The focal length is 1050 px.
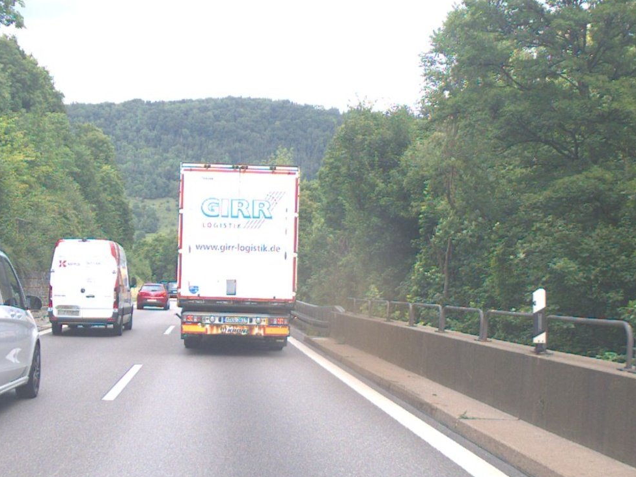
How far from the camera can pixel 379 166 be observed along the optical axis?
51.0m

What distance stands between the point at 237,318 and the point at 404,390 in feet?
25.1

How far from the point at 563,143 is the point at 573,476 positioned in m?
24.5

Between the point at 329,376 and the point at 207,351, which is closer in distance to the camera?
the point at 329,376

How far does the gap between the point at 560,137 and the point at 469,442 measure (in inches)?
749

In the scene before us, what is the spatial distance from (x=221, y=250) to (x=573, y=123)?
12327 millimetres

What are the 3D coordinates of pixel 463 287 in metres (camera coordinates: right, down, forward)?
(5.22, 1.69, 38.29)

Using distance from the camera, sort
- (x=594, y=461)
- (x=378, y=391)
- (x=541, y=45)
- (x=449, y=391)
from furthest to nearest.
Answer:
(x=541, y=45) > (x=378, y=391) > (x=449, y=391) > (x=594, y=461)

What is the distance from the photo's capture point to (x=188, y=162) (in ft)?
71.0

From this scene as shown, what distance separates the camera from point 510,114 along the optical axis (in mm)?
25247

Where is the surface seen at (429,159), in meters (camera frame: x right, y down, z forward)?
(3.96, -2.69, 38.13)

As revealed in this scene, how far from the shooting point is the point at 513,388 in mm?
11957

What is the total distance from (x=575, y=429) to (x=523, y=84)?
2048cm

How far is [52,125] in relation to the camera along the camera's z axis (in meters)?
53.1

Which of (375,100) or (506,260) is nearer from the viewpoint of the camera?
(506,260)

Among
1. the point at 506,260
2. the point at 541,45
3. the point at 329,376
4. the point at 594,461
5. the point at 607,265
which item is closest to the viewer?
the point at 594,461

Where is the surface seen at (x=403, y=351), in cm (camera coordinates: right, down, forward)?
(152, 192, 1889)

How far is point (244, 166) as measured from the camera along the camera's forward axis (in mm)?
21809

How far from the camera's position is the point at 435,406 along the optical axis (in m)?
12.9

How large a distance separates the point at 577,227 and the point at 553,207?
4.37 meters

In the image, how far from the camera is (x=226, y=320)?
72.3ft

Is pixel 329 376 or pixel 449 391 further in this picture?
pixel 329 376

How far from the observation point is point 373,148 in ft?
165
